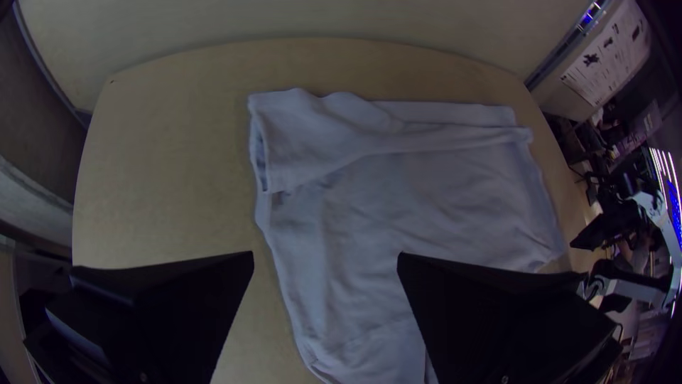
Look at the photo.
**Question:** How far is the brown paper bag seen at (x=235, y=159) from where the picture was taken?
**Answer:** I'd need a view that shows the brown paper bag, and this one doesn't.

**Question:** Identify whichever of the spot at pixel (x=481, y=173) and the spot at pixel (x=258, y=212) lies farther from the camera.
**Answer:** The spot at pixel (x=481, y=173)

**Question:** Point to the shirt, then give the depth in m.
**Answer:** (x=427, y=199), 0.328 m

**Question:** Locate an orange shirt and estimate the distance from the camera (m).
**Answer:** No orange shirt in view, so I can't say.

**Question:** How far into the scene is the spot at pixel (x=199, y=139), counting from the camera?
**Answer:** 0.302 m

